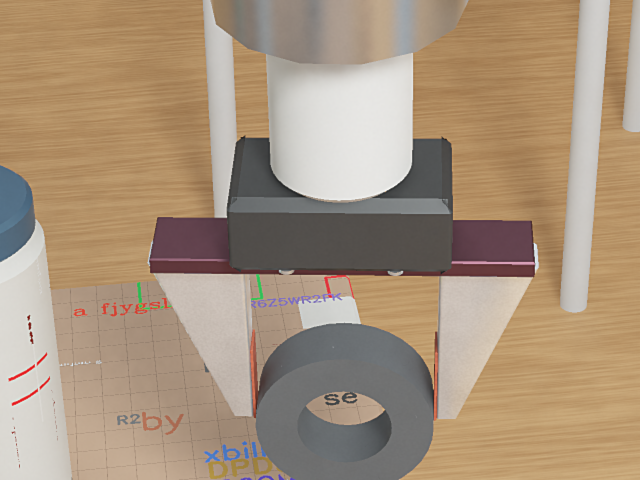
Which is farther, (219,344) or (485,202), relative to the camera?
(485,202)

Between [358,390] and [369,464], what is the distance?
3.4 cm

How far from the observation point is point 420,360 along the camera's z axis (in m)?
0.648

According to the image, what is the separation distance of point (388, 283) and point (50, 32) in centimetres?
72.3

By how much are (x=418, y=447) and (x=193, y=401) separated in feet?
0.605

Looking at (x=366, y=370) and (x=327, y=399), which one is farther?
(x=327, y=399)

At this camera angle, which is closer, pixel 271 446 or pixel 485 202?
pixel 271 446

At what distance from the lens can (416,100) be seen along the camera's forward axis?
2.353 meters

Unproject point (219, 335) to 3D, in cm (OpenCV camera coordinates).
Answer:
(-3.3, 3.1, 62.8)

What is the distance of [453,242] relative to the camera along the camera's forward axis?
60.8 cm

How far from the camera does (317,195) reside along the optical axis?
575mm

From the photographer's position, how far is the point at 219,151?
6.580 feet

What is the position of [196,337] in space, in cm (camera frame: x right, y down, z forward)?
(-4.1, 3.2, 62.9)

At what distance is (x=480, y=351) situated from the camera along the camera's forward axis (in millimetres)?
627

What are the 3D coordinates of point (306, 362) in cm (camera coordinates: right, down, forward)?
(-0.4, 4.0, 63.1)

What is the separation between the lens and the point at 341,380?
2.077ft

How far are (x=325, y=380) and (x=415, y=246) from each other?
2.78 inches

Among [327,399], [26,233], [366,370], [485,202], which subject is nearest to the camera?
[366,370]

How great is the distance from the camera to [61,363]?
83.5 centimetres

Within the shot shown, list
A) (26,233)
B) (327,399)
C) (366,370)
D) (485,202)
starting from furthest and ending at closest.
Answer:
(485,202)
(327,399)
(26,233)
(366,370)

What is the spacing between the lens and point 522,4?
256.3 centimetres

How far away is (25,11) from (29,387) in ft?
6.318

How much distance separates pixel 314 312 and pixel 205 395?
0.246 feet
